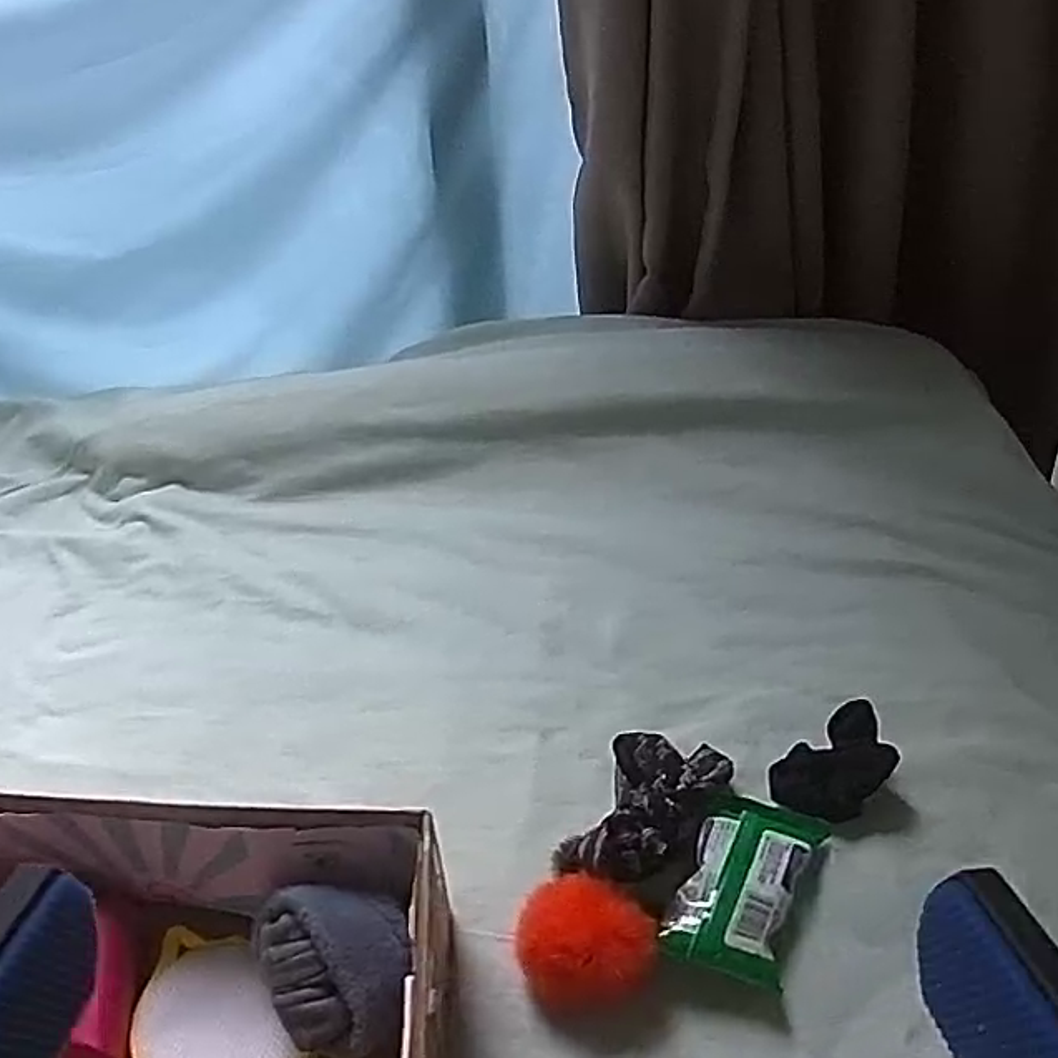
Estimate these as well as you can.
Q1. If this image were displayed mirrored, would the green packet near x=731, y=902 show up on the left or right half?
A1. left

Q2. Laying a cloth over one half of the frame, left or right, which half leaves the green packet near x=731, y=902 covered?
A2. right

